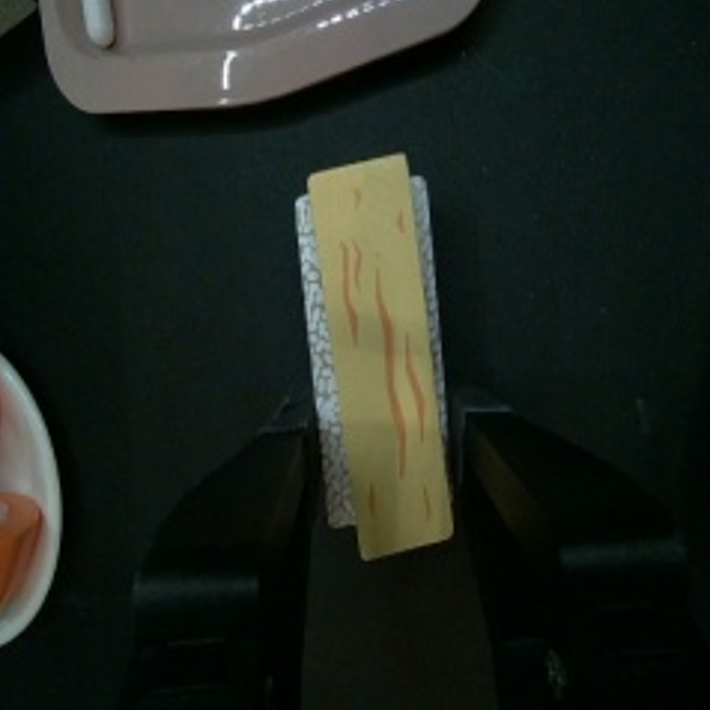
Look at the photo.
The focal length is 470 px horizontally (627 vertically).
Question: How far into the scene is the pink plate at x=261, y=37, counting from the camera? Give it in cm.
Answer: Around 14.7 centimeters.

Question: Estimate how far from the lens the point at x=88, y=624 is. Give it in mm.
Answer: Around 197 millimeters.

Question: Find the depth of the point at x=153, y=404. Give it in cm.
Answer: Around 17.8 centimeters.

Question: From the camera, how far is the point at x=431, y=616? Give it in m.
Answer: Around 0.158 meters.

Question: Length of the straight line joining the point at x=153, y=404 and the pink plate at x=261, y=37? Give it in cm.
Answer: Around 10.6 centimeters.

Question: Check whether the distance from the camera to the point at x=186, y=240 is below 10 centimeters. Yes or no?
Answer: No.

